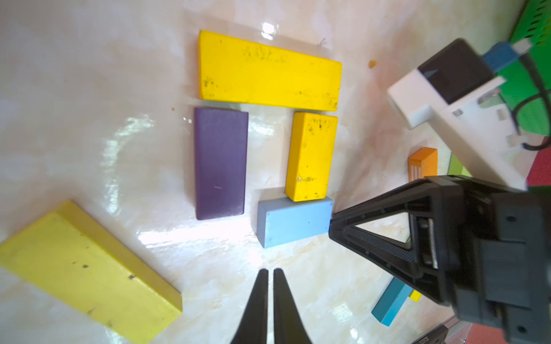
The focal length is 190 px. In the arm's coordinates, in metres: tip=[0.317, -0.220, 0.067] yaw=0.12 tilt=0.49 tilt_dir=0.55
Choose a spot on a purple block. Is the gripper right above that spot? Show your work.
Purple block: pixel (221, 124)
Where the gripper would land: (241, 224)
Error right in the picture ≈ -0.013 m
Error up in the picture ≈ 0.068 m
Picture right, in the arm's axes = (cos(yaw), sin(yaw)) = (cos(0.12), sin(0.12)) = (0.993, 0.120)
Picture up, in the arm's axes = (-sin(yaw), cos(yaw)) = (-0.120, 0.993)
Move = error right × picture right + error up × picture up = -0.013 × (0.993, 0.120) + 0.068 × (-0.120, 0.993) = (-0.021, 0.066) m
New position = tip + move = (0.317, -0.220) + (-0.021, 0.066) = (0.296, -0.154) m
Length of the move = √((-0.021)² + 0.066²) = 0.069 m
Lined up (within 0.02 m)? 0.069 ≥ 0.02, so no
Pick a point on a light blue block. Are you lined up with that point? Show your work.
Light blue block: pixel (289, 221)
Where the gripper would land: (241, 224)
Error right in the picture ≈ 0.031 m
Error up in the picture ≈ 0.002 m
Picture right, in the arm's axes = (cos(yaw), sin(yaw)) = (cos(0.12), sin(0.12)) = (0.993, 0.120)
Picture up, in the arm's axes = (-sin(yaw), cos(yaw)) = (-0.120, 0.993)
Move = error right × picture right + error up × picture up = 0.031 × (0.993, 0.120) + 0.002 × (-0.120, 0.993) = (0.031, 0.006) m
New position = tip + move = (0.317, -0.220) + (0.031, 0.006) = (0.348, -0.214) m
Length of the move = √(0.031² + 0.006²) = 0.032 m
Lined up (within 0.02 m)? 0.032 ≥ 0.02, so no
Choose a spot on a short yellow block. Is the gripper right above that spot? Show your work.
Short yellow block: pixel (314, 128)
Where the gripper would land: (241, 224)
Error right in the picture ≈ 0.050 m
Error up in the picture ≈ 0.064 m
Picture right, in the arm's axes = (cos(yaw), sin(yaw)) = (cos(0.12), sin(0.12)) = (0.993, 0.120)
Picture up, in the arm's axes = (-sin(yaw), cos(yaw)) = (-0.120, 0.993)
Move = error right × picture right + error up × picture up = 0.050 × (0.993, 0.120) + 0.064 × (-0.120, 0.993) = (0.042, 0.070) m
New position = tip + move = (0.317, -0.220) + (0.042, 0.070) = (0.359, -0.150) m
Length of the move = √(0.042² + 0.070²) = 0.082 m
Lined up (within 0.02 m)? 0.082 ≥ 0.02, so no
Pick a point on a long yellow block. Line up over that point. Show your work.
Long yellow block: pixel (64, 253)
Where the gripper would land: (241, 224)
Error right in the picture ≈ -0.090 m
Error up in the picture ≈ 0.013 m (measured in the arm's xy plane; from this camera angle, the point appears below the landing spot)
Picture right, in the arm's axes = (cos(yaw), sin(yaw)) = (cos(0.12), sin(0.12)) = (0.993, 0.120)
Picture up, in the arm's axes = (-sin(yaw), cos(yaw)) = (-0.120, 0.993)
Move = error right × picture right + error up × picture up = -0.090 × (0.993, 0.120) + 0.013 × (-0.120, 0.993) = (-0.091, 0.002) m
New position = tip + move = (0.317, -0.220) + (-0.091, 0.002) = (0.226, -0.218) m
Length of the move = √((-0.091)² + 0.002²) = 0.091 m
Already lined up (within 0.02 m)? 0.091 ≥ 0.02, so no
